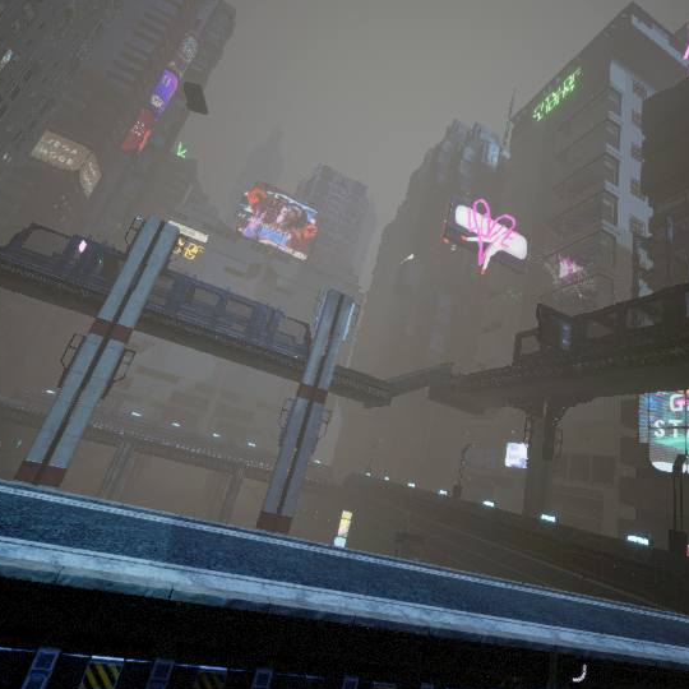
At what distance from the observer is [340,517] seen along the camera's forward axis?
170ft

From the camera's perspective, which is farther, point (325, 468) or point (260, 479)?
point (325, 468)

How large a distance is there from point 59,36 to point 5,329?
152 feet

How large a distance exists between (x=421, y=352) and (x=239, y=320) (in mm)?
42664

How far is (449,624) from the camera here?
21.7 feet

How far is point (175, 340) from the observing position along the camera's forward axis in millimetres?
33003

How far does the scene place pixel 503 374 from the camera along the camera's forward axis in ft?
105

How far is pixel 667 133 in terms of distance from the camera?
119 ft

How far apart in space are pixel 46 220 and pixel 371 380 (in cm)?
7103

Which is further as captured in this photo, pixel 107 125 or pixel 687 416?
pixel 107 125

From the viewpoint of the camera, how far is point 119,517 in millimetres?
8342

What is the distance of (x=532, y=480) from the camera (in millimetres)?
29133

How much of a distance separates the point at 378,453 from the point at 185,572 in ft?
251

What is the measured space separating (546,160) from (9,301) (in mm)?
91688

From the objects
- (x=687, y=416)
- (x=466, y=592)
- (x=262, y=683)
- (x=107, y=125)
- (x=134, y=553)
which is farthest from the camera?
(x=107, y=125)

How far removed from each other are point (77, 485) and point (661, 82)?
11856cm

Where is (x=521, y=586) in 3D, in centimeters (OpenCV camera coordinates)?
(528, 713, 1215)

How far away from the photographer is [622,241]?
46.9 meters

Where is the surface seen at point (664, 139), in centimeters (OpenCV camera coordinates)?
(3065, -1963, 3632)

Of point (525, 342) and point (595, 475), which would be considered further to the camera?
point (525, 342)

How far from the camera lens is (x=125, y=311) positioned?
91.6ft

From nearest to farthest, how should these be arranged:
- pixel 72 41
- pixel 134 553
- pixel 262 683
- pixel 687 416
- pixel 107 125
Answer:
1. pixel 262 683
2. pixel 134 553
3. pixel 687 416
4. pixel 72 41
5. pixel 107 125

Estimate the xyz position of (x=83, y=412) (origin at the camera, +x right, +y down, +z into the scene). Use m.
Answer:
(-15.79, 4.08, 26.18)
